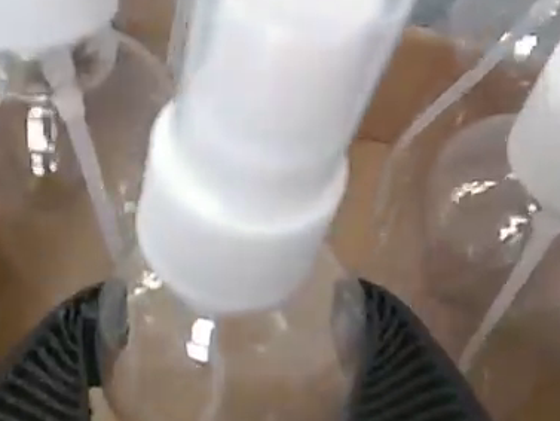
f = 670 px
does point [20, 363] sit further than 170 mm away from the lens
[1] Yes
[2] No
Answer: [2] No
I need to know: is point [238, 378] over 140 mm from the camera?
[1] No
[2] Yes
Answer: [1] No
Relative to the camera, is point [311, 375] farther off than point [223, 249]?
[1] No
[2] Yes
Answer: [2] Yes
